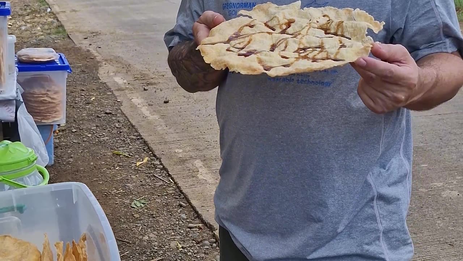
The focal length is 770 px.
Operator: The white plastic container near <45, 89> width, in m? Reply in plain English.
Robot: About 0.29 m.
